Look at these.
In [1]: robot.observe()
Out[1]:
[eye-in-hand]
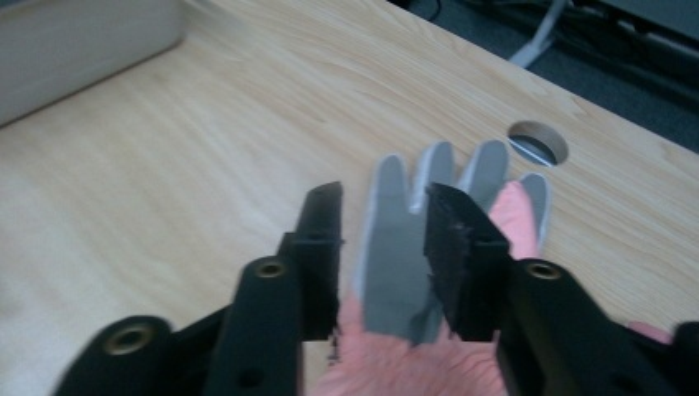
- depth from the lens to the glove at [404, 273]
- about 18.2 centimeters
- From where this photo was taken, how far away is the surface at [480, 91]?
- about 32.2 centimeters
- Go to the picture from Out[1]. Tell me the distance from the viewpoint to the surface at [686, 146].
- about 119.5 centimeters
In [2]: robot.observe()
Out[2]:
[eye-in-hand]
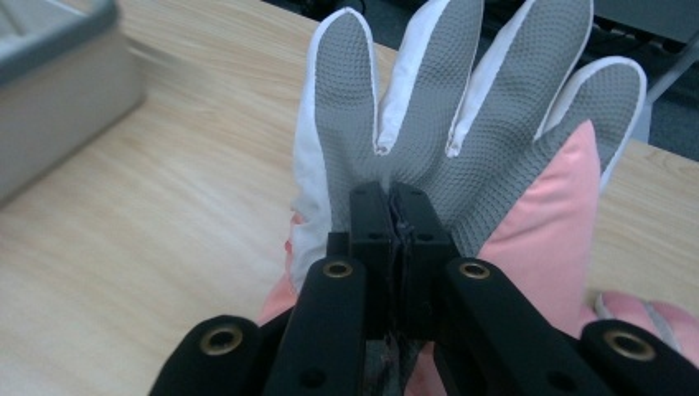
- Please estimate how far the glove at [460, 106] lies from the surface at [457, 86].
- about 0.9 centimeters
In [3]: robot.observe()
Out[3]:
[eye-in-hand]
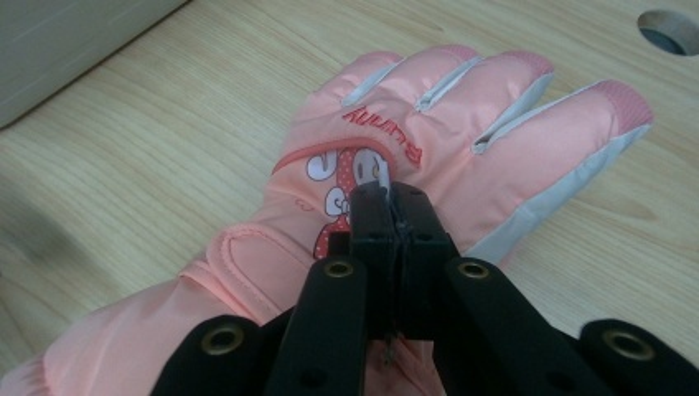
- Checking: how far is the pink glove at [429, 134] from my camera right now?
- about 13.9 centimeters
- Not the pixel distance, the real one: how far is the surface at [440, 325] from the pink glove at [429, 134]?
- about 8.3 centimeters
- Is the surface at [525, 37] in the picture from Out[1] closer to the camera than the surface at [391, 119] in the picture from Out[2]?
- no
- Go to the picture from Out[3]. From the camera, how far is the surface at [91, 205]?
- about 18.7 centimeters
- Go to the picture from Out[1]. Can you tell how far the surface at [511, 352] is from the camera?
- about 6.8 centimeters
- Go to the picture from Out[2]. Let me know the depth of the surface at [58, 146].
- about 26.6 centimeters
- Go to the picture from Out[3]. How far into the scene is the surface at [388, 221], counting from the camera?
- about 8.9 centimeters
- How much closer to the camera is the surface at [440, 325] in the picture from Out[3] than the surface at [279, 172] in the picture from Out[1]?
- 18.0 centimeters
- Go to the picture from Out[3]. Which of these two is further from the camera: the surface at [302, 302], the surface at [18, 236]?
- the surface at [18, 236]
